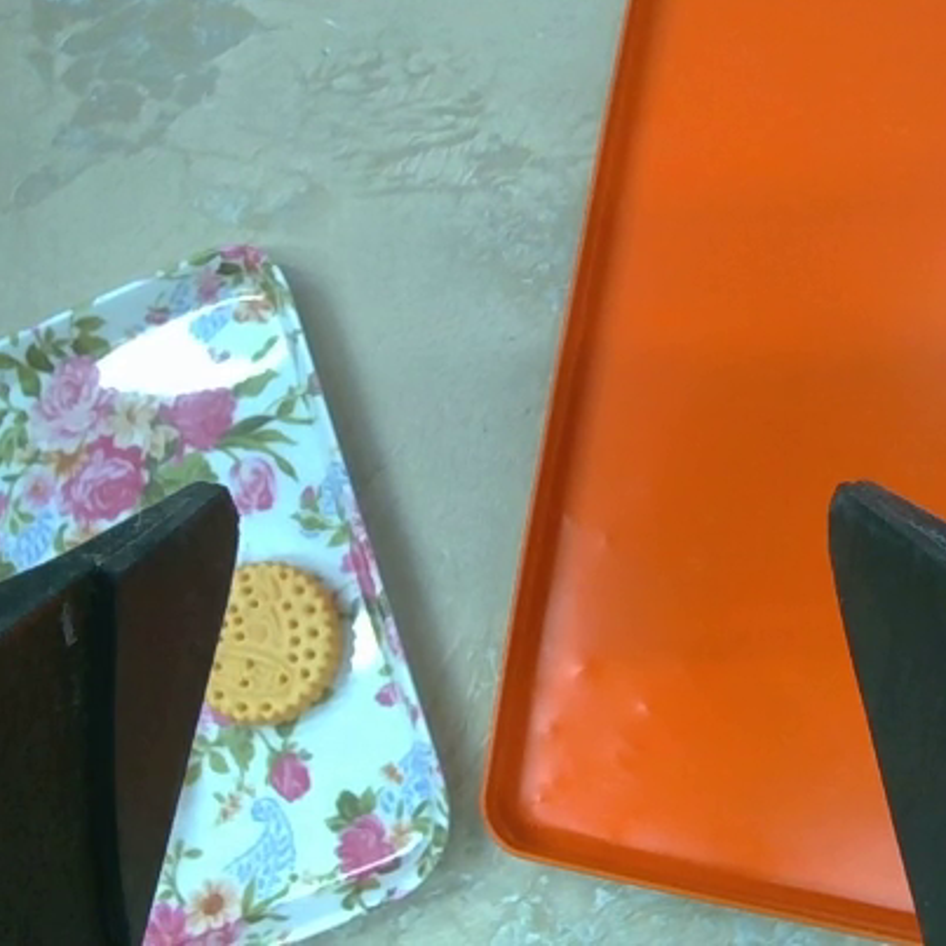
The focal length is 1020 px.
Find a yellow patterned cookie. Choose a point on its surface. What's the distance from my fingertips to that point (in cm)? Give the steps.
Where the fingertips would meet: at (529, 504), depth: about 15.0 cm
Yellow patterned cookie: at (275, 665), depth: about 29.9 cm
Ahead = object depth - fingertip depth = 29.9 - 15.0 = 14.9 cm
Right of the fingertips: about -7.6 cm
Down from the fingertips: about 6.3 cm
Distance = sqrt(ahead^2 + right^2 + down^2) = sqrt(14.9^2 + (-7.6)^2 + 6.3^2) = 17.9 cm
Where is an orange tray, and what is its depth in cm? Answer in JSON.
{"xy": [933, 266], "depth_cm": 31.5}
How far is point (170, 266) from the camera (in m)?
0.363
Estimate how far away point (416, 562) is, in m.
0.316
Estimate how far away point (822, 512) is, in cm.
29.9
